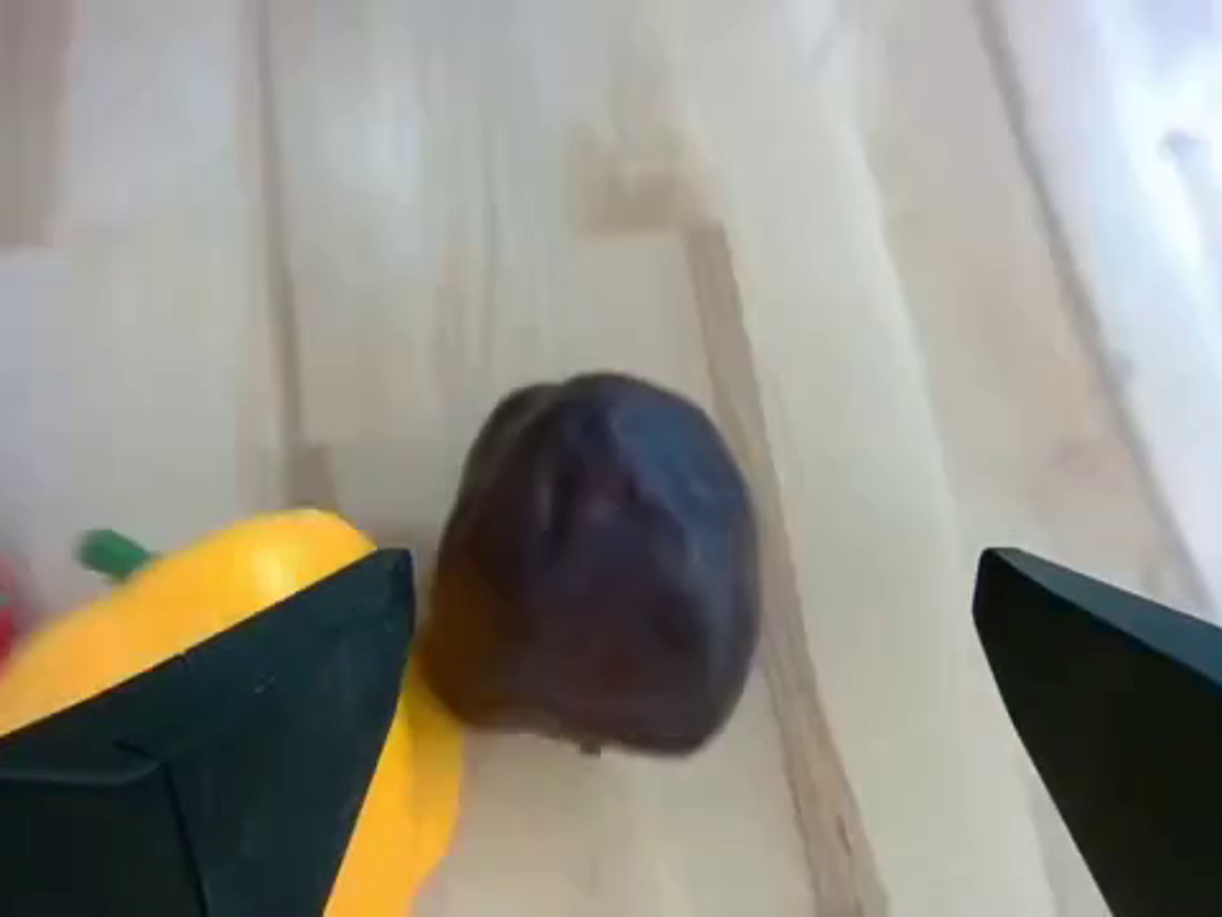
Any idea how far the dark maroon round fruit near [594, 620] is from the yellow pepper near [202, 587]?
Approx. 6.3 centimetres
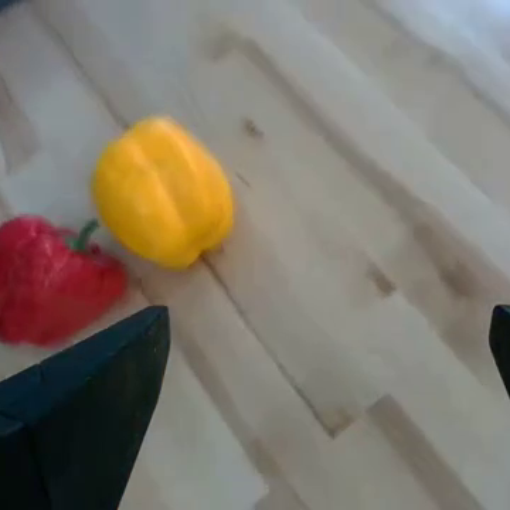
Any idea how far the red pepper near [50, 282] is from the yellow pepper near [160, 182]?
Approx. 8.0 centimetres
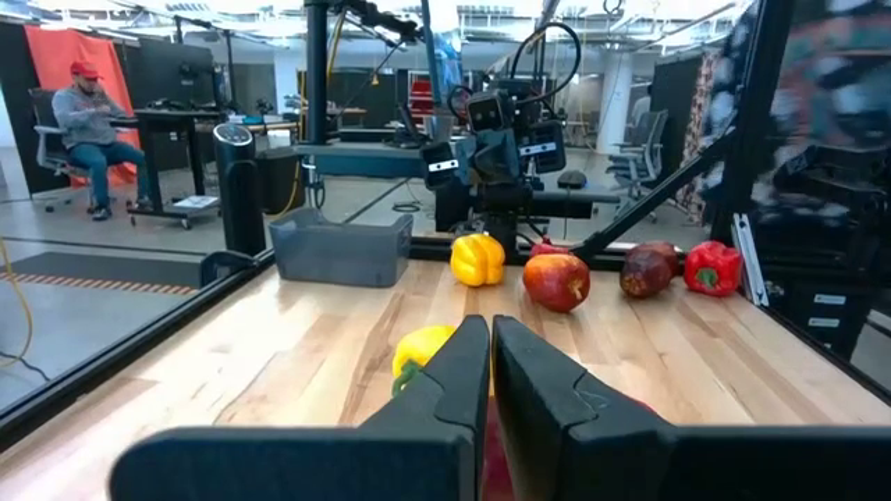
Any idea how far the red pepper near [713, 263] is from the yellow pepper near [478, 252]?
Approx. 33.4 centimetres
